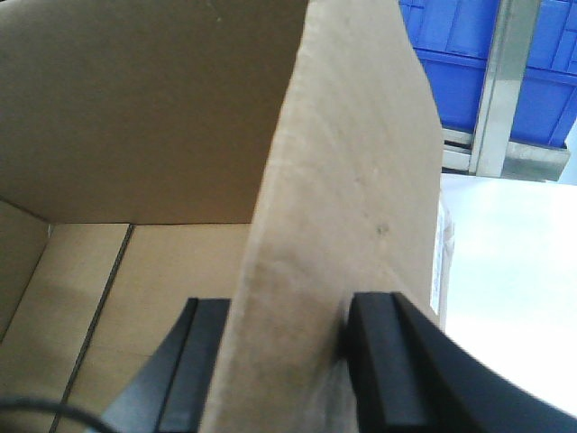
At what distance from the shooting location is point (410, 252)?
0.558 feet

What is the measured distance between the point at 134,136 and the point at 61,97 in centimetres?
4.6

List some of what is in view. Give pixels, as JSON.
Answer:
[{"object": "table", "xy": [514, 271]}, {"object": "metal post", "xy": [505, 81]}]

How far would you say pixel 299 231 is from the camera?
0.092m

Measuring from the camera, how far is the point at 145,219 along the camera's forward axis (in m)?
0.373

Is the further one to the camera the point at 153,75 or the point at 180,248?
the point at 180,248

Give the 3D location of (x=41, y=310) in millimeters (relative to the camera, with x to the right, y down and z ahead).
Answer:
(-224, 101, 410)

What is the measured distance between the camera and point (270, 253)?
8.4 cm

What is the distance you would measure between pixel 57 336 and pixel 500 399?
1.328 feet

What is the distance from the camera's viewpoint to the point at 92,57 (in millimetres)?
227

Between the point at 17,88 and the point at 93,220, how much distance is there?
165mm

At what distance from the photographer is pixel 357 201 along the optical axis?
11.9 centimetres

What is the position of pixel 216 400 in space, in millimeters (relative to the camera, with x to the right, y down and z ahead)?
(-11, 32, 72)

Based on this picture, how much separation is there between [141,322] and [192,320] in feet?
1.020

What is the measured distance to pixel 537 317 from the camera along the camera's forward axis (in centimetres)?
66.0

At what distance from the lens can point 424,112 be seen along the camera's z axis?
7.78 inches

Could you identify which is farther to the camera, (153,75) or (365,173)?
(153,75)

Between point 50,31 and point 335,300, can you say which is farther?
point 50,31
